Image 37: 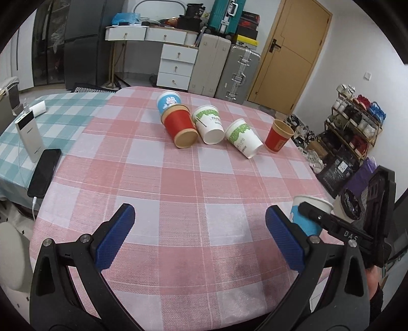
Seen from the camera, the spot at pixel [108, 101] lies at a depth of 43.8 centimetres.
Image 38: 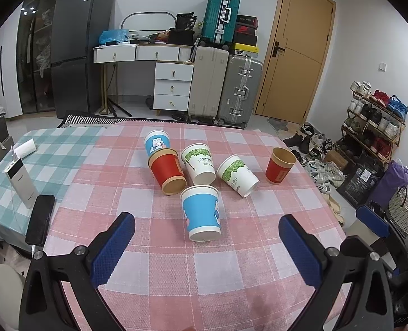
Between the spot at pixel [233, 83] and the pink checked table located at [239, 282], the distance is 167.1 centimetres.
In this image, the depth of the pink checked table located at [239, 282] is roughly 24.8 centimetres.
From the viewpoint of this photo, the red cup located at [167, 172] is 36.9 centimetres away.
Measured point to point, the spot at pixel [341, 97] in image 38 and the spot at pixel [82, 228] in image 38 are 270.6 centimetres apart.
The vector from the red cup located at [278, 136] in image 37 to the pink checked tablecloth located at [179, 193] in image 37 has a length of 33.1 centimetres.
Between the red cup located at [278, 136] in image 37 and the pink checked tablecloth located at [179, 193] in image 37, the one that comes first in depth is the pink checked tablecloth.
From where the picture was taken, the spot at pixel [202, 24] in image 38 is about 139.0 centimetres away.
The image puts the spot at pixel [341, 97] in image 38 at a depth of 163.3 centimetres.
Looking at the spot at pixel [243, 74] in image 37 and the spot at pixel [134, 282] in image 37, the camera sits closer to the spot at pixel [134, 282] in image 37.
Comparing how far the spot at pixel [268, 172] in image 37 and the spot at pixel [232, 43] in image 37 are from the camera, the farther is the spot at pixel [232, 43] in image 37.
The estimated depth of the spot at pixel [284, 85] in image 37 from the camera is 205.9 centimetres.
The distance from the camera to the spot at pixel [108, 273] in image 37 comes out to 14.6 centimetres.
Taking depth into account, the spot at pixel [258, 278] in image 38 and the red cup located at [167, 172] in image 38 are 28.5 centimetres apart.
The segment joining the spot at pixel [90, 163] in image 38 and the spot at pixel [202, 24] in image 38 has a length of 182.0 centimetres.
